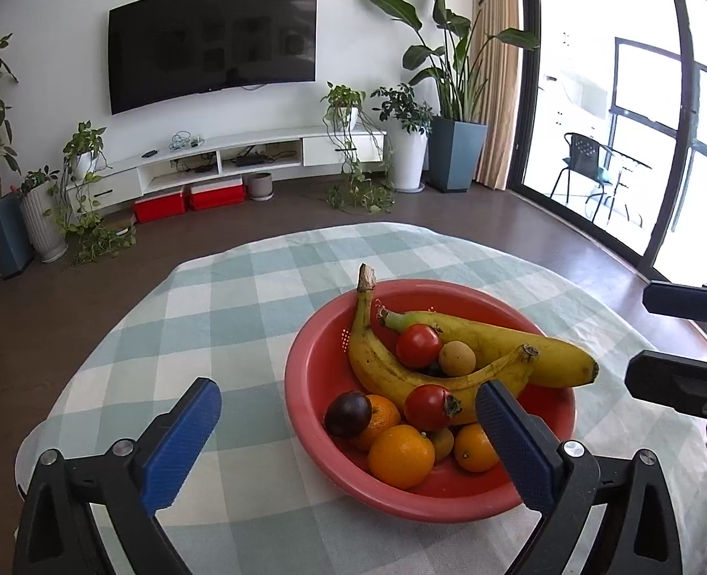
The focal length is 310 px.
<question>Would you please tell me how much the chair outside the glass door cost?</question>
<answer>Sorry, the photo doesn't show its price.</answer>
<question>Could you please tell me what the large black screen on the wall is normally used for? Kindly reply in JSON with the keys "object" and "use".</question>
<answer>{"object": "television", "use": "watching programmes, films and other video"}</answer>
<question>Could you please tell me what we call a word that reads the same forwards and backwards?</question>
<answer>It's called a palindrome.</answer>
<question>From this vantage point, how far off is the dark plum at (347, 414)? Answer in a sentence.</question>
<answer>Along the camera's viewing axis, the dark plum at (347, 414) is 172 millimeters out.</answer>
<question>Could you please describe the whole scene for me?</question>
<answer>A bowl of mixed fruit sits on a table covered with a checked cloth, with black and blue gripper fingers in the foreground. Behind it is a living room with a wall-mounted television, a low white cabinet and several potted plants. On the right, a glass door leads to a bright area with a chair.</answer>
